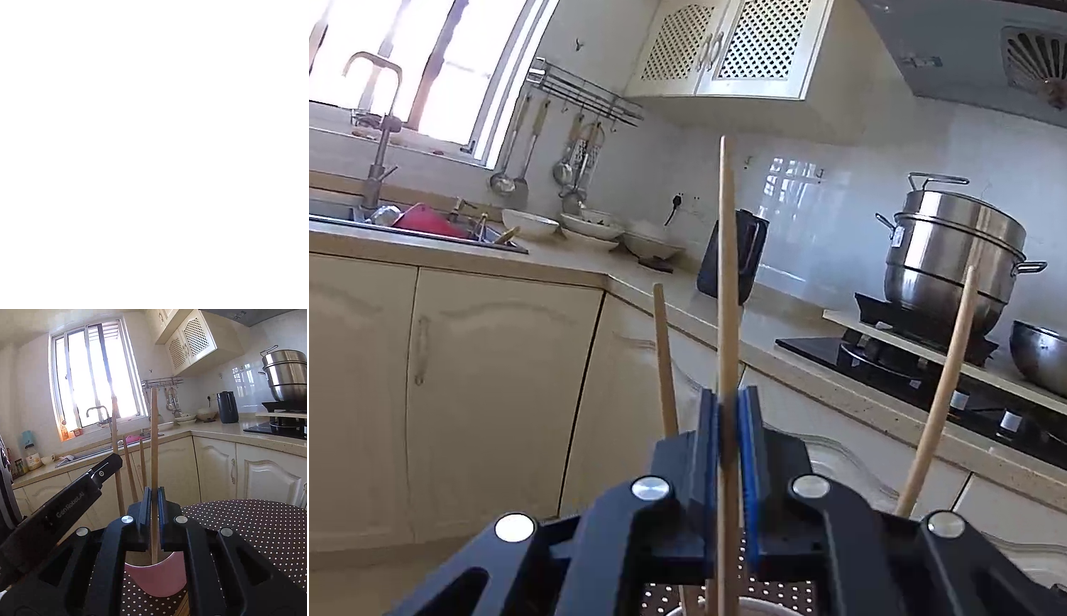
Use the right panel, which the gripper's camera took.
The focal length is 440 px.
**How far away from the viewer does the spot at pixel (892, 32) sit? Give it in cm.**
Roughly 79.3 centimeters

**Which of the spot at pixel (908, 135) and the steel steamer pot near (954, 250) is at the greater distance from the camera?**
The spot at pixel (908, 135)

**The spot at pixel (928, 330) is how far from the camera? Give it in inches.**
Roughly 28.4 inches

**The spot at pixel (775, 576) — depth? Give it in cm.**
Roughly 6.2 centimeters

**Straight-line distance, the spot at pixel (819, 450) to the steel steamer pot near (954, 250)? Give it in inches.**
Roughly 17.1 inches

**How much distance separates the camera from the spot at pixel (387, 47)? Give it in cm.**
Roughly 92.7 centimeters

